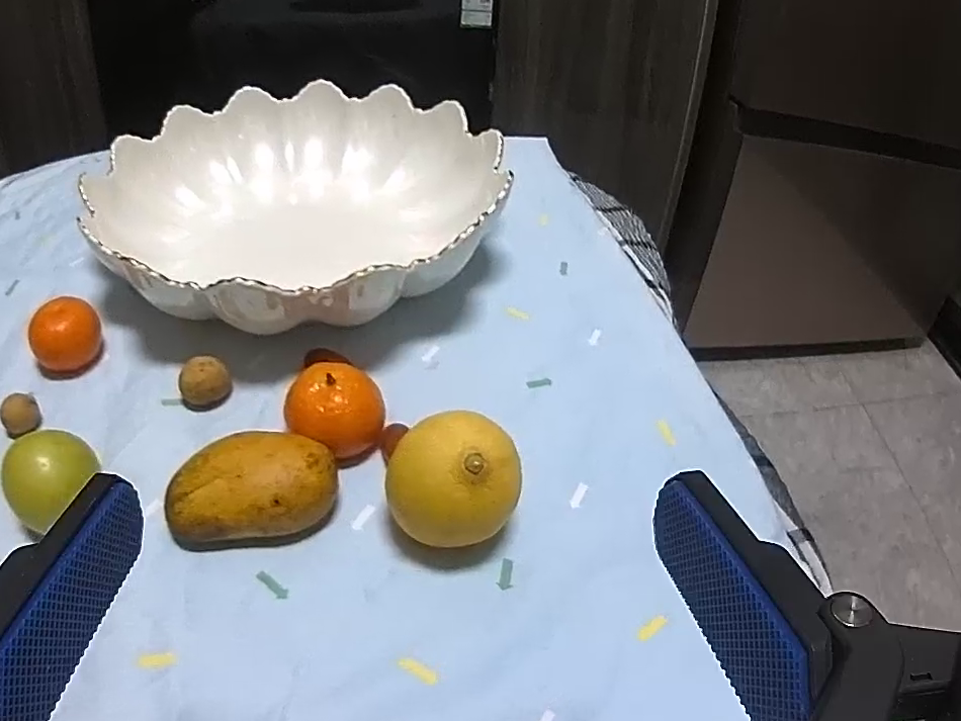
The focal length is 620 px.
- Where the white scalloped bowl near x=262, y=213 currently is, that's where the green fruit near x=48, y=468 should go; what's the move in the camera's left/right, up/down and forward/back directions?
A) right 4.3cm, down 13.4cm, forward 24.1cm B) left 4.3cm, down 13.4cm, forward 24.1cm C) right 4.3cm, up 13.4cm, forward 24.1cm D) left 4.3cm, up 13.4cm, forward 24.1cm
- C) right 4.3cm, up 13.4cm, forward 24.1cm
- Is the yellow lemon under 2cm across?
A) No B) Yes
- A) No
- Which way along the image's horizontal axis does the white scalloped bowl near x=262, y=213 need to go to meet the yellow lemon? Select left or right.
A) right B) left
- A) right
- Moving the yellow lemon so it sits at the white scalloped bowl near x=262, y=213: farther from the camera, or closer to the camera?
A) closer B) farther
- B) farther
- The direction from the yellow lemon to the white scalloped bowl near x=262, y=213 in the image: down or up?
A) up B) down
- A) up
